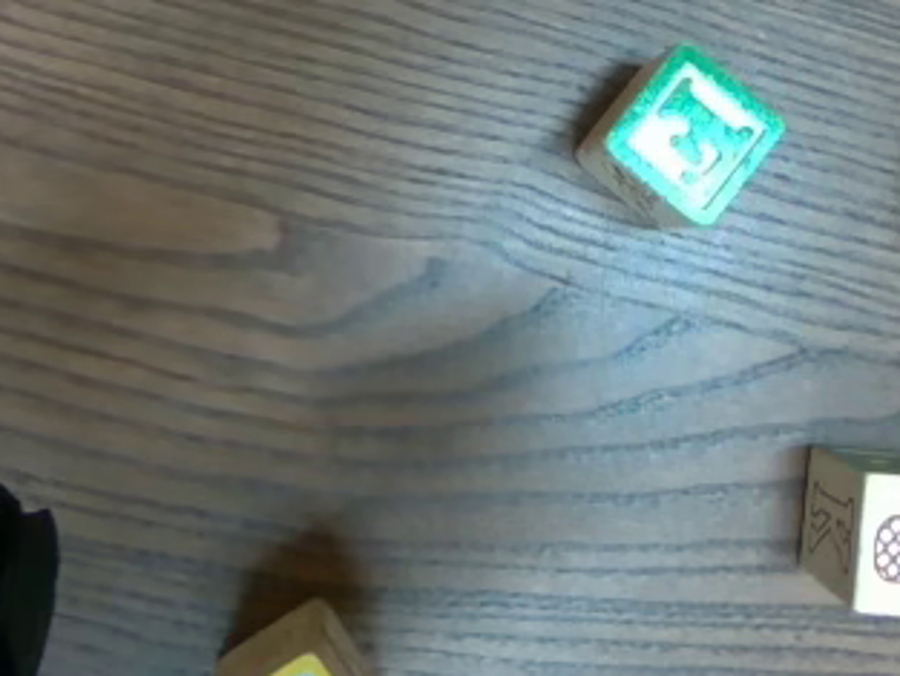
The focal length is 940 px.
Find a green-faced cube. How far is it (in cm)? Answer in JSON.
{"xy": [682, 139], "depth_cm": 20.1}
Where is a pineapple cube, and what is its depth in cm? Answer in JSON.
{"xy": [898, 510], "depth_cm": 20.3}
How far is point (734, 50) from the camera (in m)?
0.236
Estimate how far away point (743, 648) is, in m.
0.229
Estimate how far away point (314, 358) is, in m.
0.221
